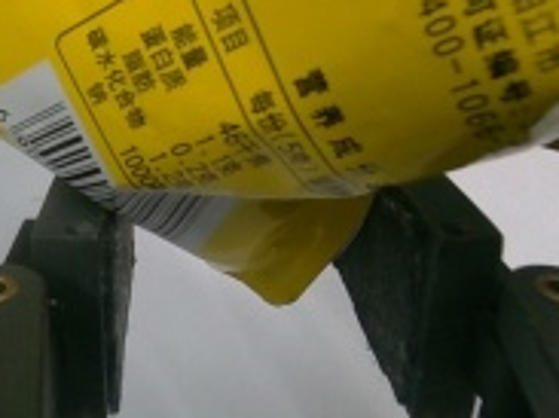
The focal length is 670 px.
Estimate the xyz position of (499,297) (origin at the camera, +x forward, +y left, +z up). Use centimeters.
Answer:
(7.5, -2.3, -0.9)

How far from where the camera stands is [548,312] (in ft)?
0.227

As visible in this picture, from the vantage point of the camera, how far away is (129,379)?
16.4cm

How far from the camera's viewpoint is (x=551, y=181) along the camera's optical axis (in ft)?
0.687

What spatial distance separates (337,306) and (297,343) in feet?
0.049

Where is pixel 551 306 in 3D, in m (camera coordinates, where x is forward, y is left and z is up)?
(0.070, -0.026, -0.009)

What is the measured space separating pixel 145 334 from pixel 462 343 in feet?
0.358

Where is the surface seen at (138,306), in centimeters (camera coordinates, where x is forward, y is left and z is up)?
(17.6, 3.8, -2.6)

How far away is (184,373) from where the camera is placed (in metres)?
0.165

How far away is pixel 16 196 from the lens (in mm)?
197

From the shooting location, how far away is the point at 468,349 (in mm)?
79

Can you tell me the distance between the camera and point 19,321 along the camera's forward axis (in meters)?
0.064

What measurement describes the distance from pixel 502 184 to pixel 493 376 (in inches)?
5.54

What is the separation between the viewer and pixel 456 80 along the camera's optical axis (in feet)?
0.157

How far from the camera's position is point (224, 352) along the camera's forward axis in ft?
0.557
